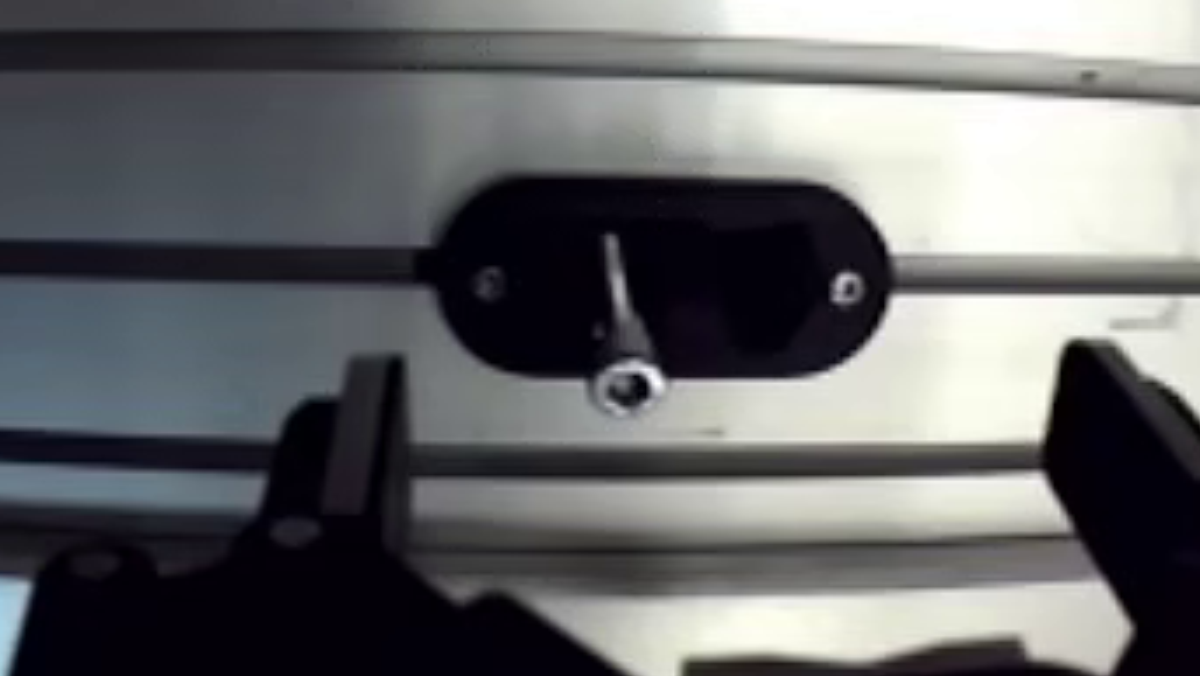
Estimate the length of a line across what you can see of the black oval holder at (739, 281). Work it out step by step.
Actual size ≈ 10.8 cm
Edge pixels: (421, 272), (893, 284)
Apparent size = √((893 - 421)² + (284 - 272)²) = 472 px
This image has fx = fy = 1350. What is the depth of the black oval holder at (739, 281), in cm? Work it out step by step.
Depth = focal length × actual size / apparent size = 1350 × 10.8 / 472 = 30.9 cm
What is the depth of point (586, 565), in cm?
32.9
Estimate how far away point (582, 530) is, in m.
0.33
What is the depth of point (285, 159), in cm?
30.0
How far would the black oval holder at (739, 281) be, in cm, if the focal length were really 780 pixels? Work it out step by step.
Depth = focal length × actual size / apparent size = 780 × 10.8 / 472 = 17.8 cm
